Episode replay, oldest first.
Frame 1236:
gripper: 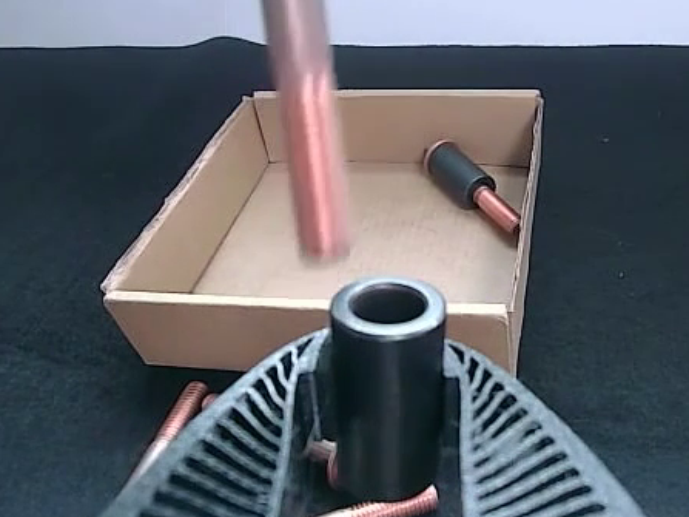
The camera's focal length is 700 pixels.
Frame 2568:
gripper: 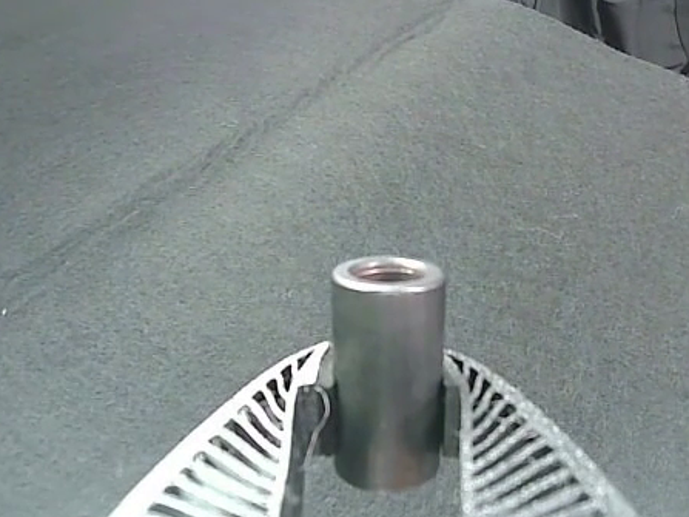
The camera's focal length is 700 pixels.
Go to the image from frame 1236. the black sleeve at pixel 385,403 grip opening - 0.7 inches.
